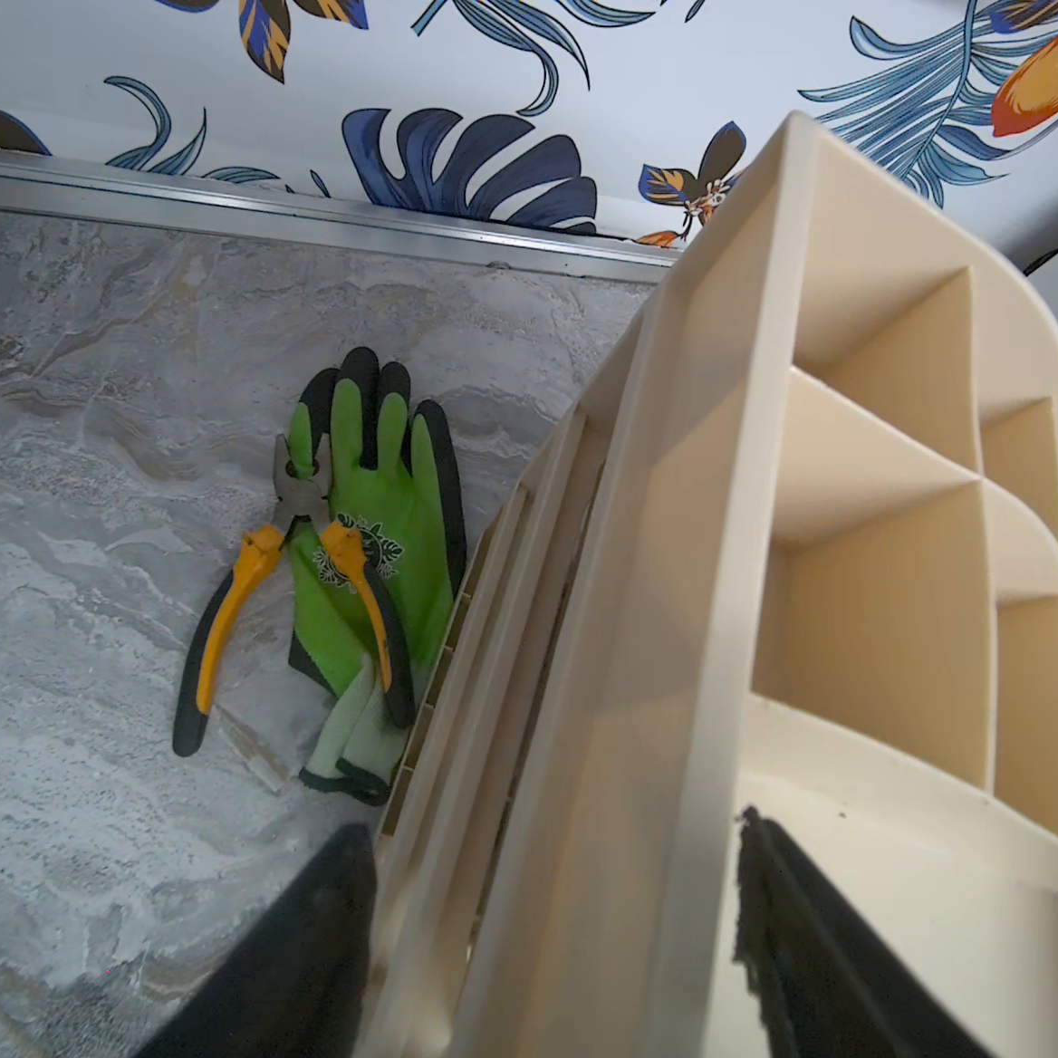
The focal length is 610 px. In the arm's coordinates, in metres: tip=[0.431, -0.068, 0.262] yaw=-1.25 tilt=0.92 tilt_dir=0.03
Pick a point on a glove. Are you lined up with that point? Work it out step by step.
Glove: pixel (400, 489)
Going straight down, the gripper lands at: (561, 857)
Offset right in the picture ≈ -0.012 m
Offset up in the picture ≈ 0.159 m
Picture right, in the arm's axes = (cos(yaw), sin(yaw)) = (cos(-1.25), sin(-1.25)) = (0.315, -0.949)
Picture up, in the arm's axes = (-sin(yaw), cos(yaw)) = (0.949, 0.315)
Move = offset right × picture right + offset up × picture up = -0.012 × (0.315, -0.949) + 0.159 × (0.949, 0.315) = (0.147, 0.061) m
New position = tip + move = (0.431, -0.068) + (0.147, 0.061) = (0.578, -0.007) m
Length of the move = √(0.147² + 0.061²) = 0.159 m
Lined up (within 0.02 m)? 0.159 ≥ 0.02, so no
